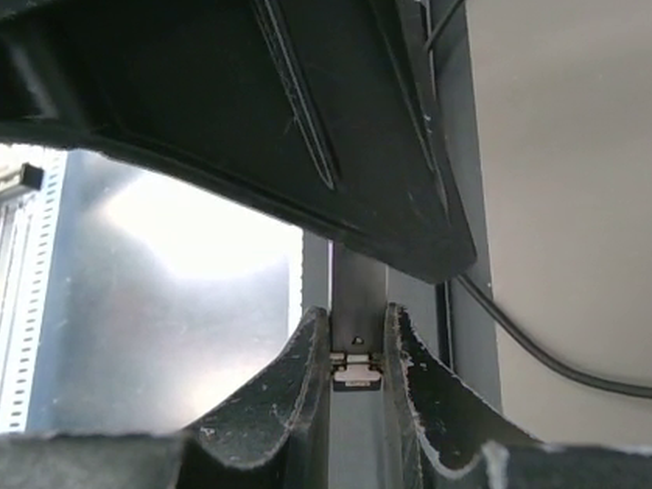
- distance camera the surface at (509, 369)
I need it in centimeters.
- 38.5 centimeters or so.
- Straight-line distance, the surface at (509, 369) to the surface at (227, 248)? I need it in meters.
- Estimated: 0.283 meters.
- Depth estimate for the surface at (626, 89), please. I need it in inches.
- It's roughly 15.2 inches from the lens.
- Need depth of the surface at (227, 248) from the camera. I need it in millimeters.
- The depth is 563 millimeters.
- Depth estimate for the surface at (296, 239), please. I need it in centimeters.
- About 51.7 centimeters from the camera.
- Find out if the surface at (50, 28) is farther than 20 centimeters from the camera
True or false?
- false
